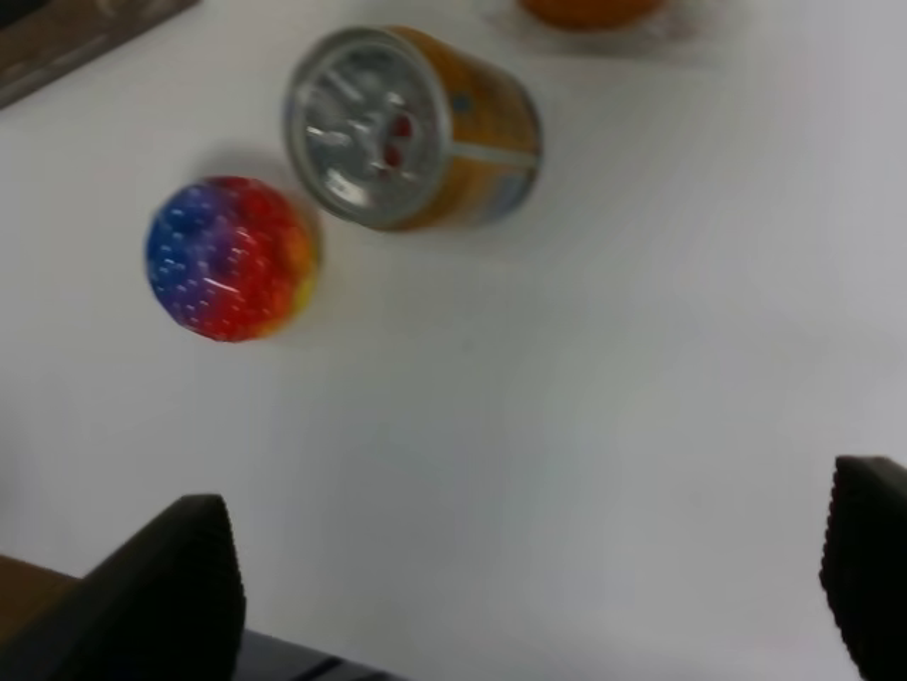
the multicoloured ball real width (centimeters): 6.5
depth to the multicoloured ball (centimeters): 33.6
